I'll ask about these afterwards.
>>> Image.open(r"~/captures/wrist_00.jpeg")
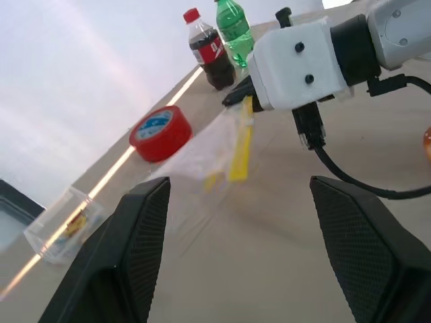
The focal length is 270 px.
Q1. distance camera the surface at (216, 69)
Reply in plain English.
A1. I'd estimate 57 cm.

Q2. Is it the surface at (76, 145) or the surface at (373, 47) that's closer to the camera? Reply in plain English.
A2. The surface at (373, 47).

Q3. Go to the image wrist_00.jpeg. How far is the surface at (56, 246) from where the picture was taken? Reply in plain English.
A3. 44 cm, roughly.

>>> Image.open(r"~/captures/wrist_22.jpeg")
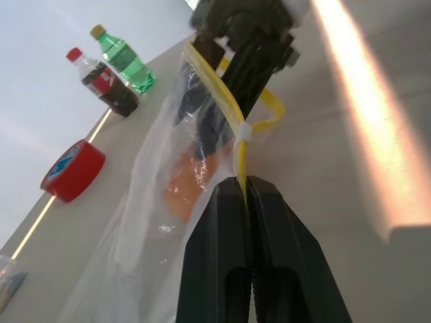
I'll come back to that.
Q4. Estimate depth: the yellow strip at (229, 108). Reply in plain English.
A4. Estimated at 13 cm.

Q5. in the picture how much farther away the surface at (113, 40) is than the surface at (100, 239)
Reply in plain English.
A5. Close to 25 cm.

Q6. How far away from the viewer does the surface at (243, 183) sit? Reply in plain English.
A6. Around 9 cm.

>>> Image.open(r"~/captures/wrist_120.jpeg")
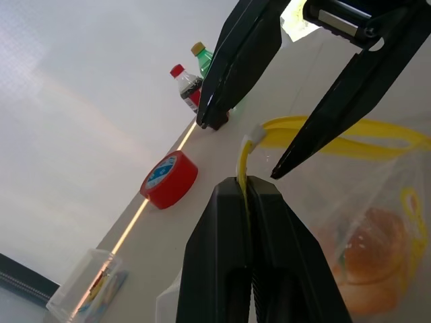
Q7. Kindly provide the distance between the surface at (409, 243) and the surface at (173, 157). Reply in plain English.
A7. Roughly 43 cm in a straight line.

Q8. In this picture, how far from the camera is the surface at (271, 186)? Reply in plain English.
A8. The camera is 8 cm from the surface at (271, 186).

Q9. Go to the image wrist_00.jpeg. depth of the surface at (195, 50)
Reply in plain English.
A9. 54 cm from the camera.

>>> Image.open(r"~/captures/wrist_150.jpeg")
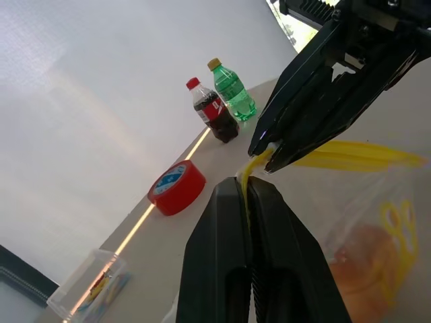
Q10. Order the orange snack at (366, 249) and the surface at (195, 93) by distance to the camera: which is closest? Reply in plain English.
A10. The orange snack at (366, 249) is closer to the camera.

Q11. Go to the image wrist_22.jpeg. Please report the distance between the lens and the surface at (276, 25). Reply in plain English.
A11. Roughly 15 cm from the viewpoint.

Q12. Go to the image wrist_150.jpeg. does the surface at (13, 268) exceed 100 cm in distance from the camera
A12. No

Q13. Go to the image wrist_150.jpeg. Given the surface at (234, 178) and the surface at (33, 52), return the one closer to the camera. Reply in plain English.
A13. Pretty sure it's the surface at (234, 178).

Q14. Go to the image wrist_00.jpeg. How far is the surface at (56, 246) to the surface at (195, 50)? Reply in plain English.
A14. Somewhere around 44 cm.

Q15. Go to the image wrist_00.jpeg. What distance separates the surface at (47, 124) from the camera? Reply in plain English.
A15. That's 74 cm.

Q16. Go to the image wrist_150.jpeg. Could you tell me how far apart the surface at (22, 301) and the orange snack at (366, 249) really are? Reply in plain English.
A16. That's roughly 86 cm.

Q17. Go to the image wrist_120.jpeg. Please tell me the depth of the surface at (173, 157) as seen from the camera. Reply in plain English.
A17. Depth: 55 cm.

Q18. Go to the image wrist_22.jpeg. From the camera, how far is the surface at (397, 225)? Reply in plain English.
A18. 13 cm, roughly.

